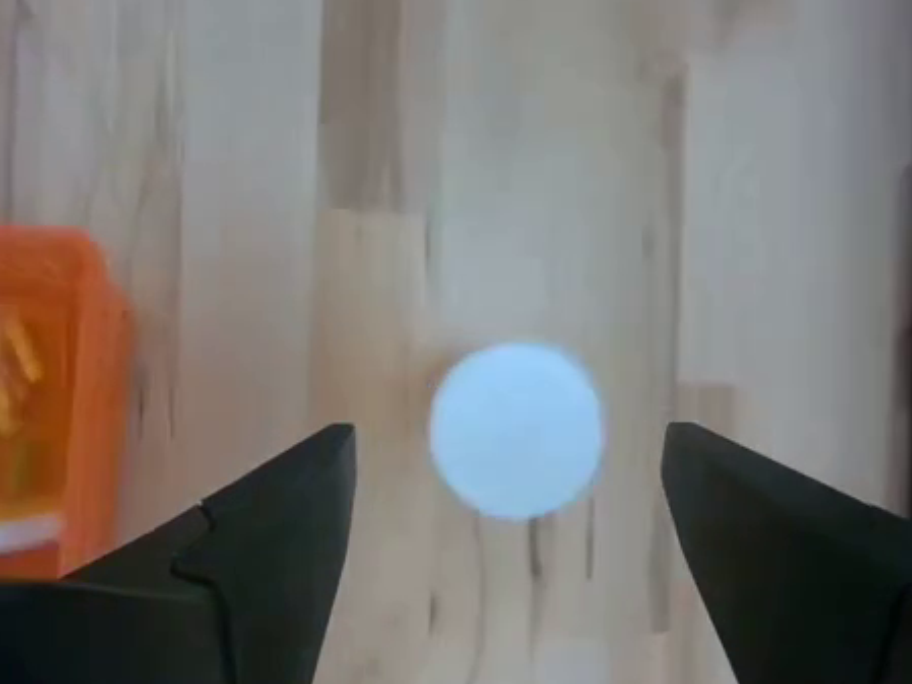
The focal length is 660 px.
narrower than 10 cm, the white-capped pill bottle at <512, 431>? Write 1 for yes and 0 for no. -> 1
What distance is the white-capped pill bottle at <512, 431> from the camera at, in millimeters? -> 166 mm
